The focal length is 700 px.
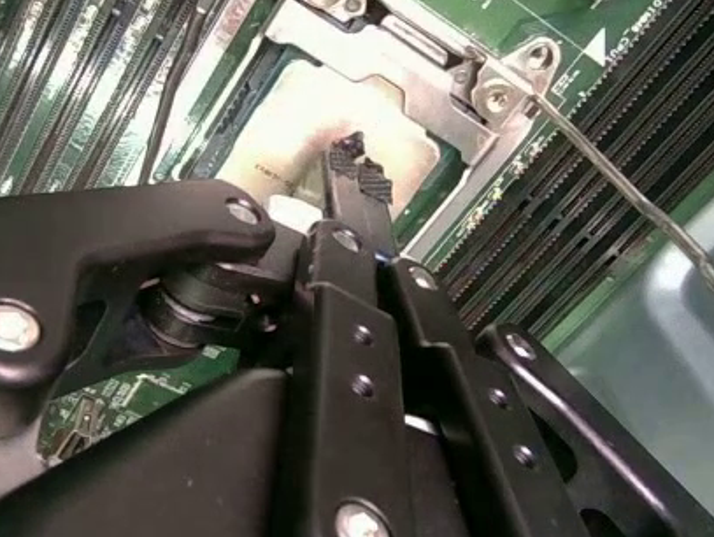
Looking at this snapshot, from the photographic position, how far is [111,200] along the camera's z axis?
0.097 meters

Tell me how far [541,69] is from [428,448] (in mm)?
100

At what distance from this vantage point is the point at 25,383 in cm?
6.6

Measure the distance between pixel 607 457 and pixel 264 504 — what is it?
6.1 centimetres

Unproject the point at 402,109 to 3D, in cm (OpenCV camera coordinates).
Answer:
(1.0, -3.5, 15.5)

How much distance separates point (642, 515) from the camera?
0.105m

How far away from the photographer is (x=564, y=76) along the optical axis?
0.162 m

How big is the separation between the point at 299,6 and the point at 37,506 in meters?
0.112

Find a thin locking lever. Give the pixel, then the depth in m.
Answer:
[632, 192], 0.173 m

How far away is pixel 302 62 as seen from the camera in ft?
0.483

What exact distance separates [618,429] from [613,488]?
13 millimetres

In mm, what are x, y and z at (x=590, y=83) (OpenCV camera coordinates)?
(54, -43, 164)

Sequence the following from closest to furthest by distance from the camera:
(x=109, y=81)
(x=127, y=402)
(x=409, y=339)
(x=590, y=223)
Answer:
1. (x=409, y=339)
2. (x=109, y=81)
3. (x=590, y=223)
4. (x=127, y=402)

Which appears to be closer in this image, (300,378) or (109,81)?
(300,378)

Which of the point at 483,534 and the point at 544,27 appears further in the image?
the point at 544,27

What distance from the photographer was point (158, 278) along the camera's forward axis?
0.357ft

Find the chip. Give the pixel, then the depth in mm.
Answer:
(304, 148), 158 mm

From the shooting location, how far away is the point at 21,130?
0.498ft

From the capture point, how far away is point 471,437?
0.092 m
